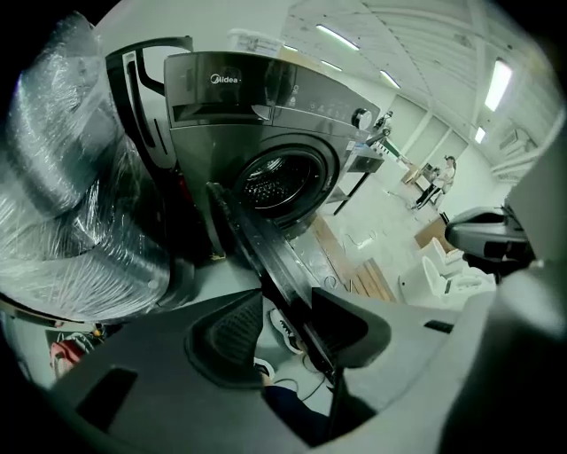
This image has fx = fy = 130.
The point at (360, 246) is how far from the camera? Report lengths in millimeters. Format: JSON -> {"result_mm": 1447}
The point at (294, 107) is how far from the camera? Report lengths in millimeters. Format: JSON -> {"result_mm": 232}
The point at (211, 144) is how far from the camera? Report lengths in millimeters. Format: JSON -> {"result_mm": 235}
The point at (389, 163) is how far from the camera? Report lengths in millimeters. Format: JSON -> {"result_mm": 2425}
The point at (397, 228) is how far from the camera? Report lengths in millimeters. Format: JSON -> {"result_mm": 1884}
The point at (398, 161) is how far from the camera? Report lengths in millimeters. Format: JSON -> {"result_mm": 2372}
